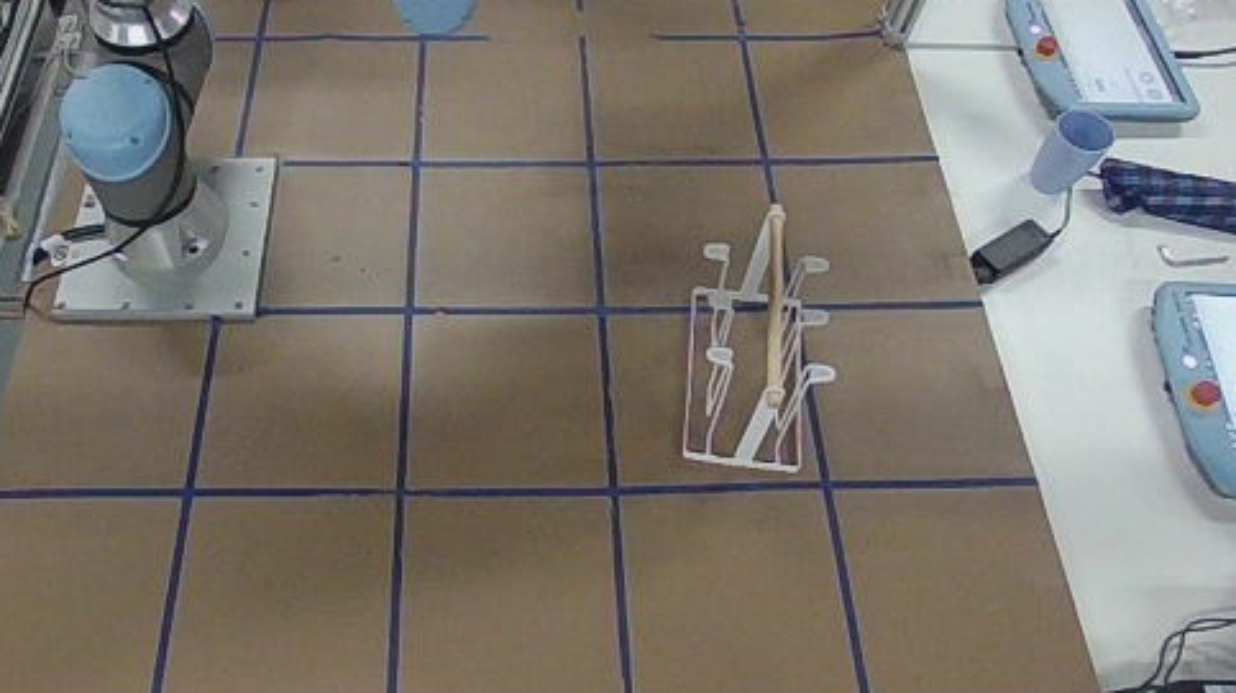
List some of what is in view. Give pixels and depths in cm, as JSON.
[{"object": "white wire cup rack", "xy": [743, 341], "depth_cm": 115.1}, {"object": "blue cup on desk", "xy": [1076, 141], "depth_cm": 130.6}, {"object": "blue plaid umbrella", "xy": [1221, 208], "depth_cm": 130.8}, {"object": "black power adapter", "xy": [1022, 244], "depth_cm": 129.5}]
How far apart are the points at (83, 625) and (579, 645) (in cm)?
52.0
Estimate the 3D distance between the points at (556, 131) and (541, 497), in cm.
54.6
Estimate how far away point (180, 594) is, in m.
1.01
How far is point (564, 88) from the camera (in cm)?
136.5
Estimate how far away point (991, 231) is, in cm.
132.4
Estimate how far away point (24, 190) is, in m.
2.30
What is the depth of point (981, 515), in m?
1.04
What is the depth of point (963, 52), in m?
1.50
